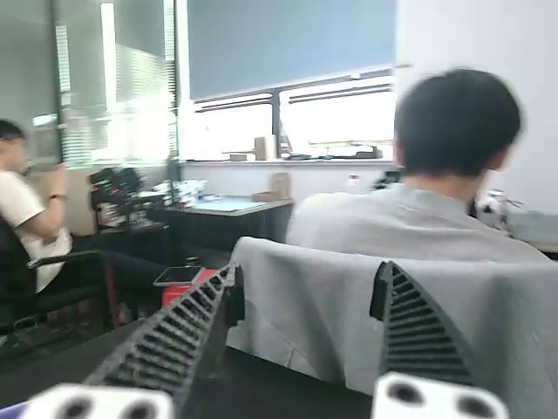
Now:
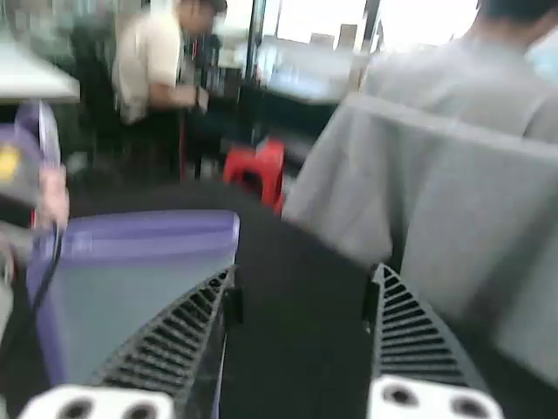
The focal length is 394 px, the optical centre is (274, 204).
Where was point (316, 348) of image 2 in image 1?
out of view
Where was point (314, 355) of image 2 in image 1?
out of view
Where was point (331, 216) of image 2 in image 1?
[284, 335]
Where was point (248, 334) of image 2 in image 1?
out of view
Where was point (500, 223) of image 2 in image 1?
[451, 298]
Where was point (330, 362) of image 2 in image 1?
out of view
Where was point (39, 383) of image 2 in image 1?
out of view
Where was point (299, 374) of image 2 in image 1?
out of view
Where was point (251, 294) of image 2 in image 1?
out of view
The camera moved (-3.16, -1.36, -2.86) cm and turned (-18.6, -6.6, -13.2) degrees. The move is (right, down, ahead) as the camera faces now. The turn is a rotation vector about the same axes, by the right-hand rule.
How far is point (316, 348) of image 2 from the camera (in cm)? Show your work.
Match in image 1: out of view, so can't triangulate
Estimated depth ≈ 44.8 cm
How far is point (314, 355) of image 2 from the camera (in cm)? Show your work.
Match in image 1: out of view, so can't triangulate
Estimated depth ≈ 43.9 cm
